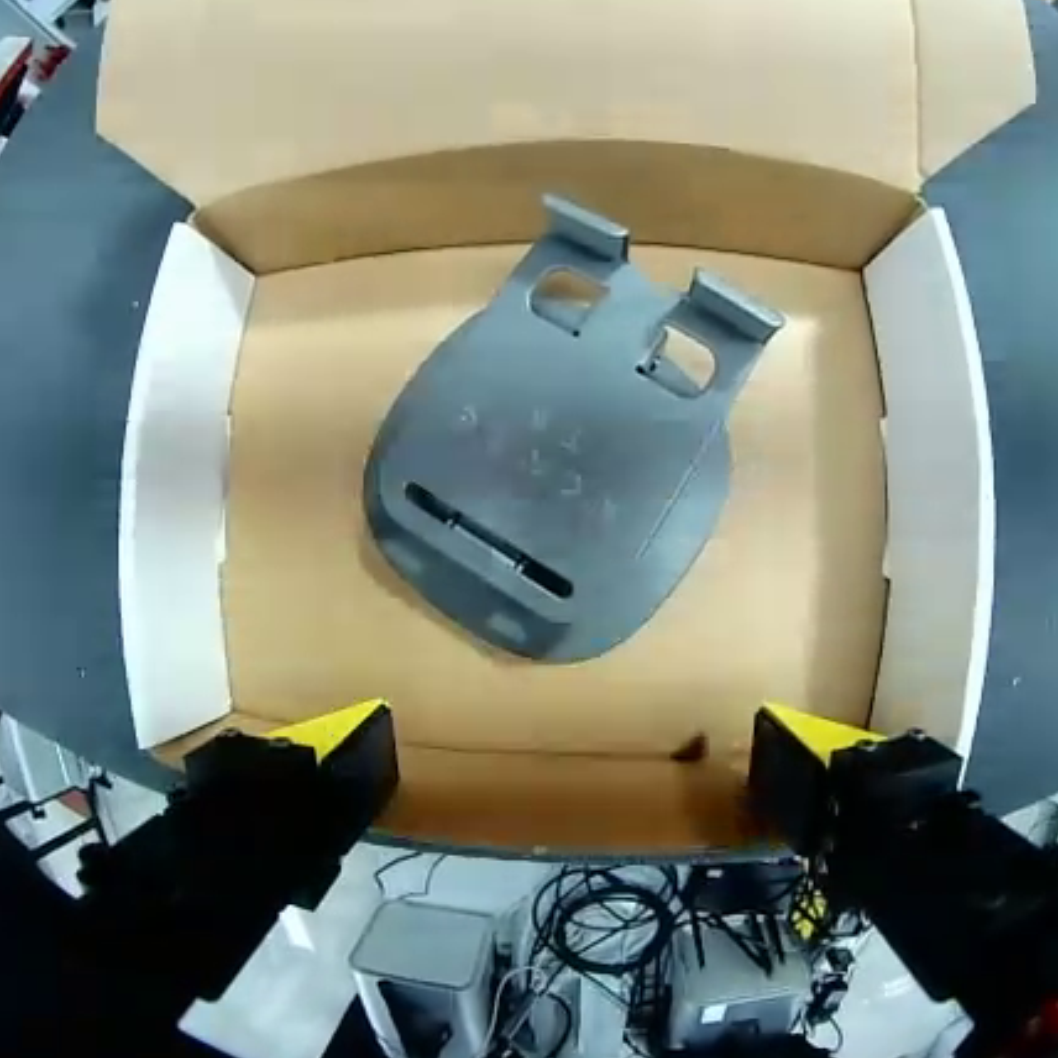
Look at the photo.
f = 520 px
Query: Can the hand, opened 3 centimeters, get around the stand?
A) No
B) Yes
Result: A
